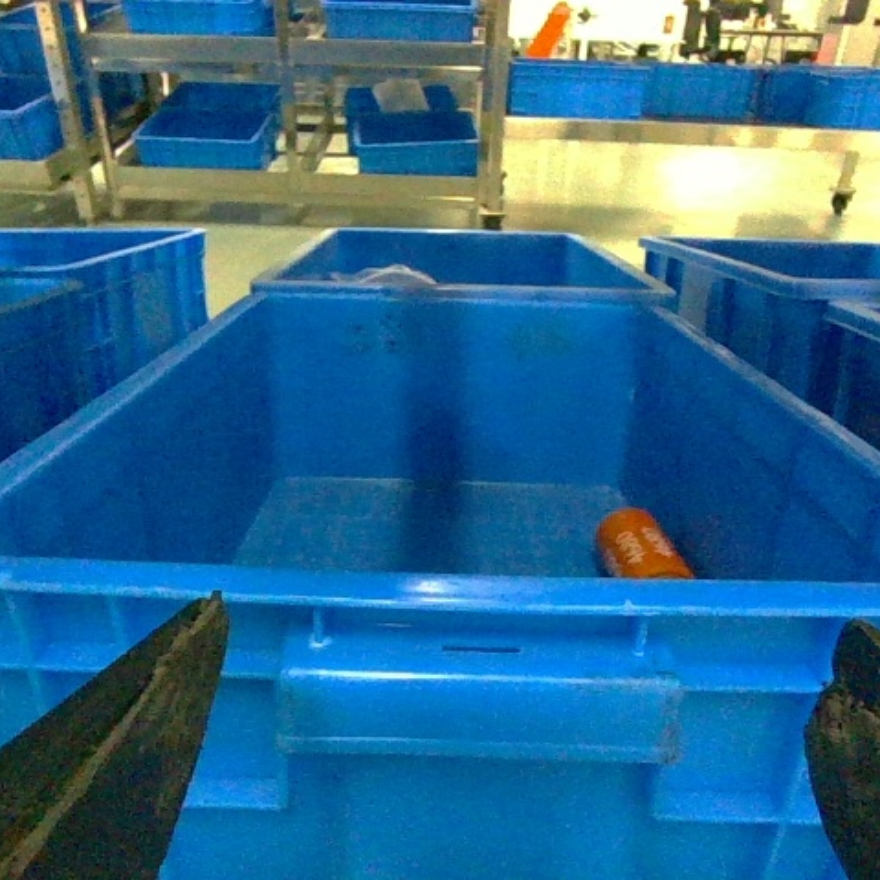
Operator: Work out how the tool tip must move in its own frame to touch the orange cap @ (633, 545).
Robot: 4.3 in right, then 8.1 in down, then 11.3 in forward.
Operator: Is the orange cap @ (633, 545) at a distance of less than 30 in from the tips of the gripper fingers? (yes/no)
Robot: Yes.
